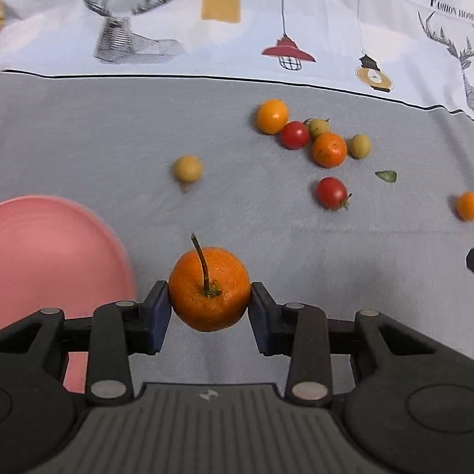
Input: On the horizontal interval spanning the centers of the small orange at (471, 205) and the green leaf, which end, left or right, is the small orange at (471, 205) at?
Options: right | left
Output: right
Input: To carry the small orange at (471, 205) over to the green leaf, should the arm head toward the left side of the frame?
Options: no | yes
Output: yes
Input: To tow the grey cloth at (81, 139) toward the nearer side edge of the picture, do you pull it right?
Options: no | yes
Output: no
